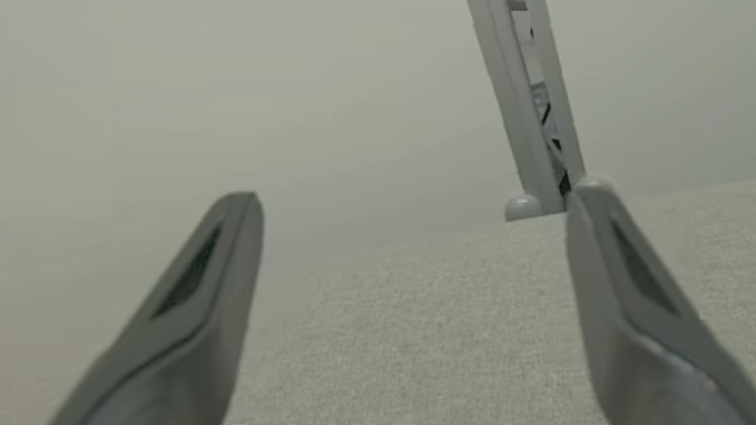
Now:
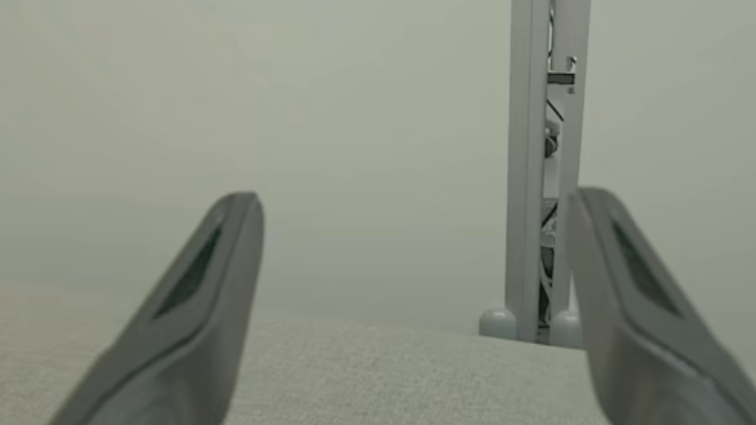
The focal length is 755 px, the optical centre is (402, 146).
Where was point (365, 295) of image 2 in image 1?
[391, 224]
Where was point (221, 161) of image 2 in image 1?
[213, 140]
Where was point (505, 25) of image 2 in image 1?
out of view
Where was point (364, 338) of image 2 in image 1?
[378, 260]
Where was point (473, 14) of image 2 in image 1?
out of view
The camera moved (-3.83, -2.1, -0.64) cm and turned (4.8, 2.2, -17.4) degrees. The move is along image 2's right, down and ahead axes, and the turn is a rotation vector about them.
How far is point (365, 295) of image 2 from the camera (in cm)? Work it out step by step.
In image 1: (391, 224)
Lens distortion: small
With the camera's turn undone = (391, 224) rotated by (-4.8, -2.2, 17.4) degrees = (329, 276)
Parallax in x = 329 - 365 = -36 px
Pixels from centre = 329 - 402 = -73 px
Depth = (focal length * move right - pixels from centre * move ahead) / parallax = (755 * (-3.83) - (-73) * (-0.64)) / (-36) = (-2891.65 - 46.72) / (-36) = -2938.37 / (-36) = 81.6 cm
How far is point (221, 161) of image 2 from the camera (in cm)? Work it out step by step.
In image 1: (213, 140)
Lens distortion: small
With the camera's turn undone = (213, 140) rotated by (-4.8, -2.2, 17.4) degrees = (183, 141)
Parallax in x = 183 - 221 = -38 px
Pixels from centre = 183 - 402 = -219 px
Depth = (focal length * move right - pixels from centre * move ahead) / parallax = (755 * (-3.83) - (-219) * (-0.64)) / (-38) = (-2891.65 - 140.16) / (-38) = -3031.81 / (-38) = 79.8 cm
